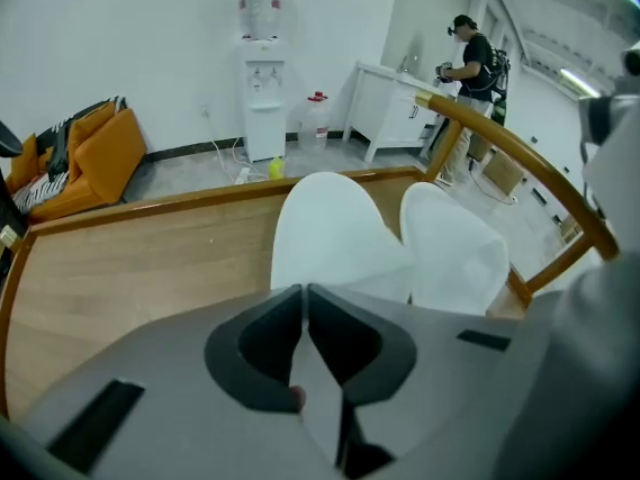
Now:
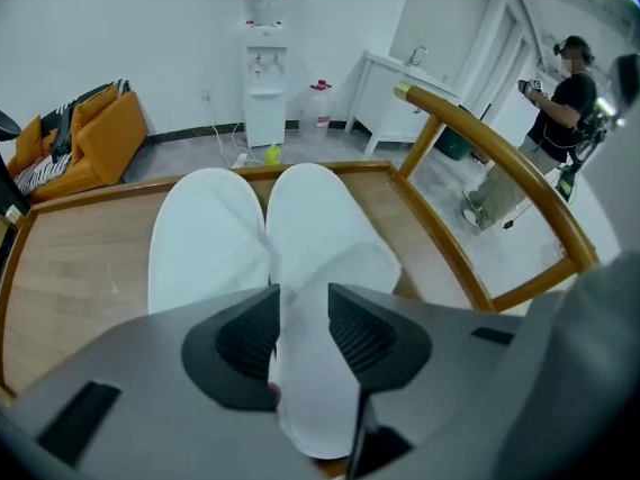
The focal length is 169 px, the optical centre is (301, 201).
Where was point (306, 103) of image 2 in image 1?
[304, 115]
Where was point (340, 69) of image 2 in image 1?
[334, 80]
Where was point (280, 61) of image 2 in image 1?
[278, 74]
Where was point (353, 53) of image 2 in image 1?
[346, 64]
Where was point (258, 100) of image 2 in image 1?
[258, 114]
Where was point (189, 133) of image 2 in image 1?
[188, 149]
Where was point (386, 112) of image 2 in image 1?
[383, 120]
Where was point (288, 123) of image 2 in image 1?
[288, 135]
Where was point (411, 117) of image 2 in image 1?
[407, 122]
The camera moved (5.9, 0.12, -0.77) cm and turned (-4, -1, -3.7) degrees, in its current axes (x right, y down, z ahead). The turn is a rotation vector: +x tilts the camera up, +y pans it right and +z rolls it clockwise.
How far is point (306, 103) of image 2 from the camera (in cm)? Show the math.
Same point in image 1: (304, 115)
Lens distortion: too large to triangulate
Depth by eye ~ 126.0 cm
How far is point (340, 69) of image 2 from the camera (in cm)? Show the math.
Same point in image 1: (334, 80)
Lens distortion: too large to triangulate
Depth by eye ~ 120.5 cm
